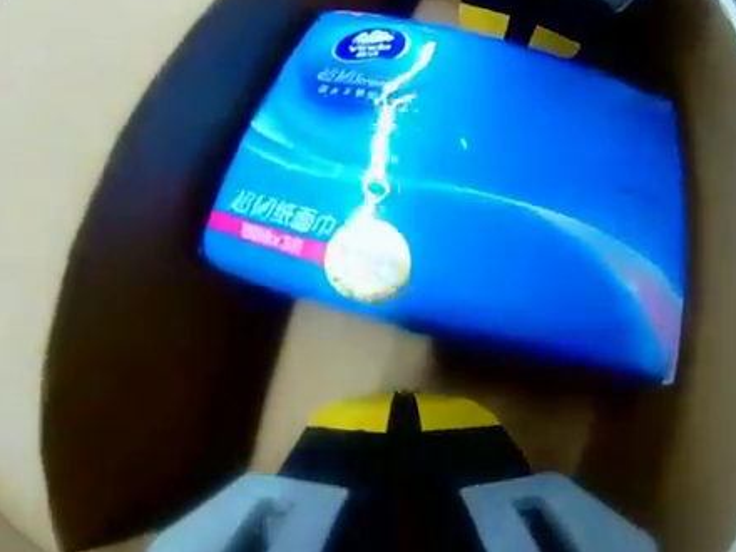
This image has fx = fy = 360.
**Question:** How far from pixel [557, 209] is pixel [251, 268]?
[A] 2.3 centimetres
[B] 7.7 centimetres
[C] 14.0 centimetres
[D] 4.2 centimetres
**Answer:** [B] 7.7 centimetres

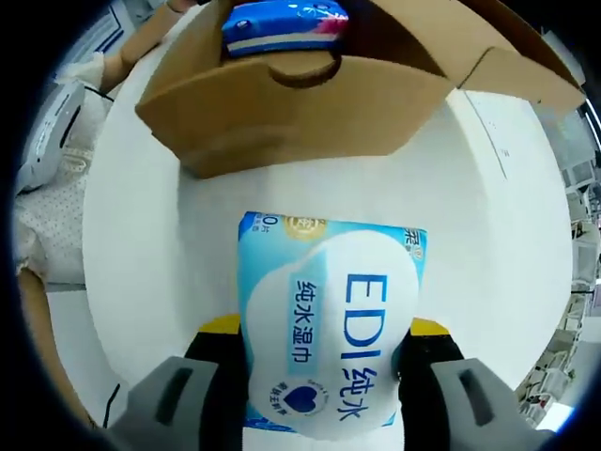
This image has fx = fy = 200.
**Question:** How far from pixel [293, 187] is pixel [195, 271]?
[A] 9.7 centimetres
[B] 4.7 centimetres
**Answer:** [A] 9.7 centimetres

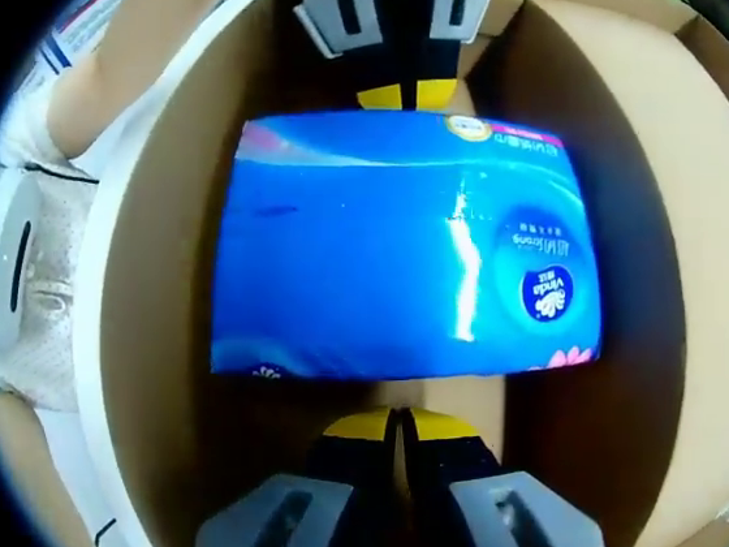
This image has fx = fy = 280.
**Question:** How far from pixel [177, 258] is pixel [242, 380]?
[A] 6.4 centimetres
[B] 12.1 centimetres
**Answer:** [A] 6.4 centimetres

